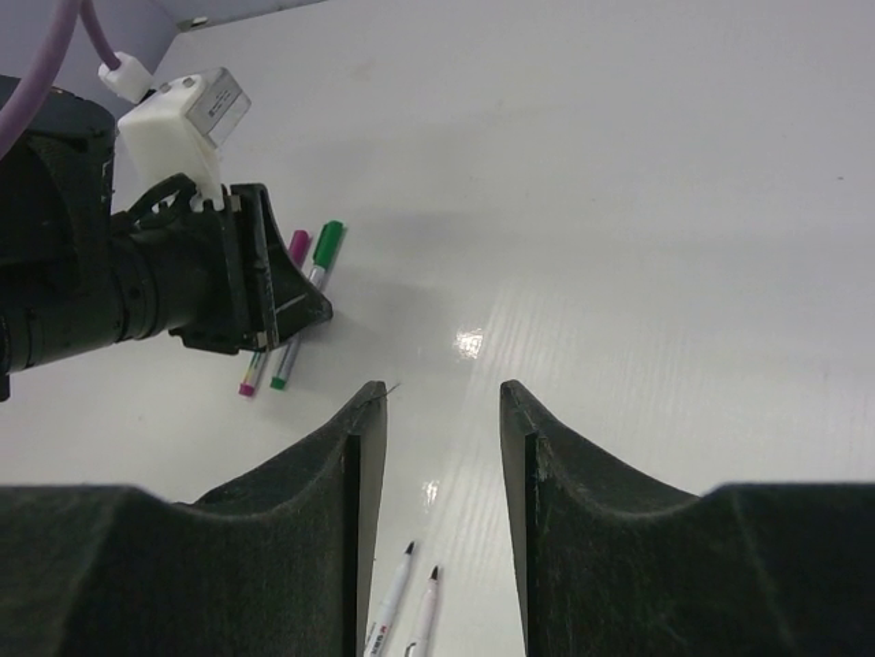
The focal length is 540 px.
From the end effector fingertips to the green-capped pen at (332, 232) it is 307 mm.
